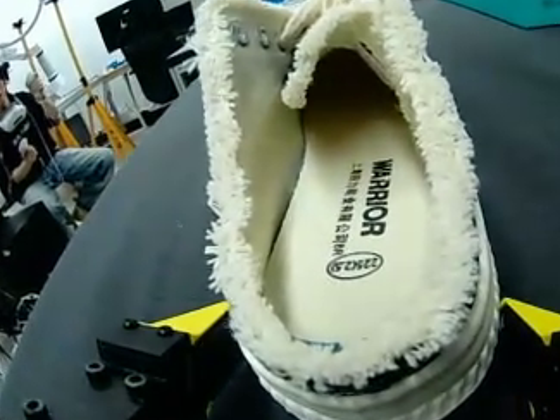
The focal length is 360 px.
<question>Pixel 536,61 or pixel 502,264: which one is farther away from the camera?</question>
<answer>pixel 536,61</answer>
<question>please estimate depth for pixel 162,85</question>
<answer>about 262.8 cm</answer>
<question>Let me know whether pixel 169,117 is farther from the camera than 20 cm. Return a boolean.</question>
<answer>true</answer>
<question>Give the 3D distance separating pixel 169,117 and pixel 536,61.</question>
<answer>about 39.7 cm</answer>
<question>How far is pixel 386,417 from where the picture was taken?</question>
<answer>about 6.5 cm</answer>
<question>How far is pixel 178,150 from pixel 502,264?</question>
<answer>about 27.2 cm</answer>
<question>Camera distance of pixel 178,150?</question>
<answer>about 31.1 cm</answer>
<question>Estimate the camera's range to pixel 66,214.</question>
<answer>about 194.2 cm</answer>
